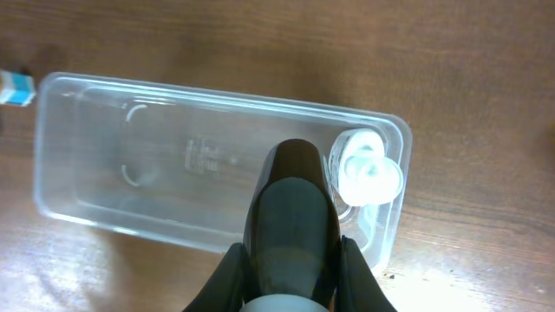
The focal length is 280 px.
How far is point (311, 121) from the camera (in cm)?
31.9
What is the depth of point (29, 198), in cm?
37.5
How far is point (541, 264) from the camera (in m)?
0.301
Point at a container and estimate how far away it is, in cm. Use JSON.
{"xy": [153, 148], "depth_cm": 34.6}
